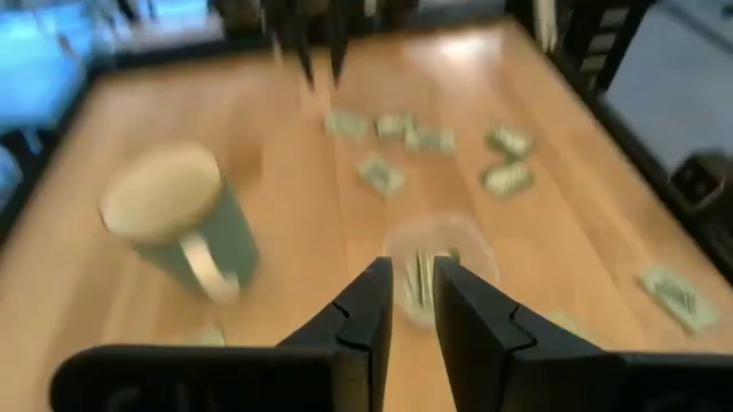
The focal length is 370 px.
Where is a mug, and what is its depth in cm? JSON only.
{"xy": [168, 205], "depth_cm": 27.8}
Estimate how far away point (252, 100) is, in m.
0.55
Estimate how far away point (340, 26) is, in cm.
32.6
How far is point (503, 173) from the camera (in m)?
0.42
